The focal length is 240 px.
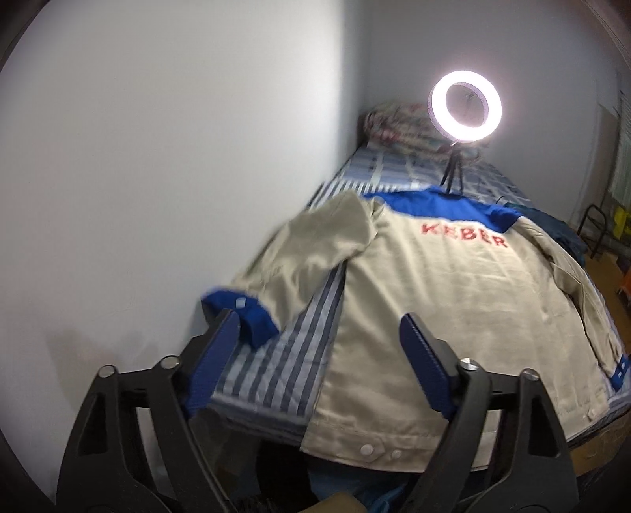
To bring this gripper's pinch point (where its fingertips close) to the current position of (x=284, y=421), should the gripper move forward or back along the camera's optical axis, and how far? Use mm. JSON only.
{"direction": "forward", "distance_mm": 98}

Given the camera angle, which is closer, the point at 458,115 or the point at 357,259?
the point at 357,259

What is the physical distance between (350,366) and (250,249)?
284 mm

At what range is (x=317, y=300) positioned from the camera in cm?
38.2

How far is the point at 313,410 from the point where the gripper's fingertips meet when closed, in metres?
0.19

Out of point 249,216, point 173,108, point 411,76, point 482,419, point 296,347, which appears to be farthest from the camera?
point 411,76

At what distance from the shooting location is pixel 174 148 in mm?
232

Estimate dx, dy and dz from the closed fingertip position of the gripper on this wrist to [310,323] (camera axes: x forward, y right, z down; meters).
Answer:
(0.214, -0.006, 0.069)

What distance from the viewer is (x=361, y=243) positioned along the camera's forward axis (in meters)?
0.49

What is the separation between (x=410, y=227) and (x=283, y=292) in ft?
1.21

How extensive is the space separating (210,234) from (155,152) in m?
0.15

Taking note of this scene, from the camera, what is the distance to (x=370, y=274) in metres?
0.43

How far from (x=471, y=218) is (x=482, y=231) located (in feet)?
0.26

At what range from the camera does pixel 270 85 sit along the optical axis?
0.37m

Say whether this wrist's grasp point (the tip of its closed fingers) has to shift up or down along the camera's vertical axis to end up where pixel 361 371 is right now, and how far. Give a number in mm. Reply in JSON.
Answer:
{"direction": "down", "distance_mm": 119}

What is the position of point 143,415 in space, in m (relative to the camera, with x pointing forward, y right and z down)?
(0.195, -0.214, 0.204)

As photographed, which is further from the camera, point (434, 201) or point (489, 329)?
point (434, 201)

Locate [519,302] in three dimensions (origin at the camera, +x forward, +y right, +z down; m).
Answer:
(0.358, 0.417, 0.103)

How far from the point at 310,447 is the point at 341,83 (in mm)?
1051

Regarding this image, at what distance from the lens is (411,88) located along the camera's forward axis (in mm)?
1281

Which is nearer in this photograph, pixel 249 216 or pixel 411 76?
pixel 249 216

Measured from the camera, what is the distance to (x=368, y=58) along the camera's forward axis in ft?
3.87

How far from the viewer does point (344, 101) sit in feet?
2.87

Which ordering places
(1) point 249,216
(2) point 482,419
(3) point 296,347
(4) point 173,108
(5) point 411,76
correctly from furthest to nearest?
1. (5) point 411,76
2. (1) point 249,216
3. (3) point 296,347
4. (4) point 173,108
5. (2) point 482,419

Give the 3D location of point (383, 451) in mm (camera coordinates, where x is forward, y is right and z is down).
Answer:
(197, 77, 225)

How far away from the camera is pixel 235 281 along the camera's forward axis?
410 mm

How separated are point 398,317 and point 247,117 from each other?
1.325ft
